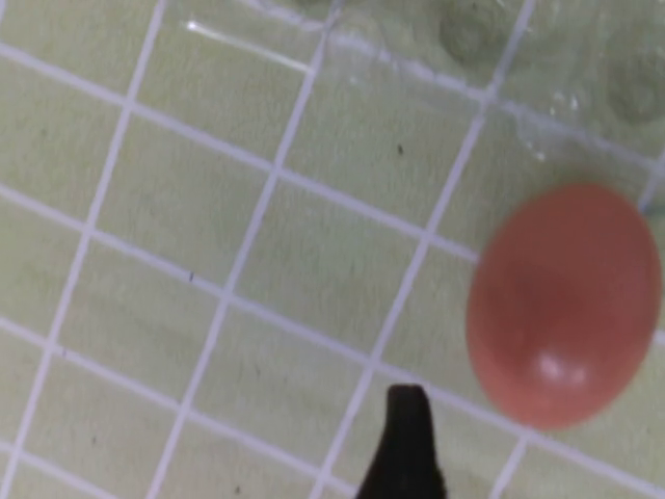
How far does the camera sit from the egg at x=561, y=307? roughly 15.3 centimetres
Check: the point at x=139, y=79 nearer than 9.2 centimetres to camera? no
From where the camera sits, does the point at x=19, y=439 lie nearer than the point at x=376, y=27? no
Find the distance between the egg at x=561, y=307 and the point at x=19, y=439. roughly 19.0 centimetres
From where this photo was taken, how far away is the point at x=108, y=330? roughly 21.3 centimetres
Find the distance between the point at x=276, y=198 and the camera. roughly 19.6 centimetres
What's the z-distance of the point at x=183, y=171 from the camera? roughly 20.0 centimetres
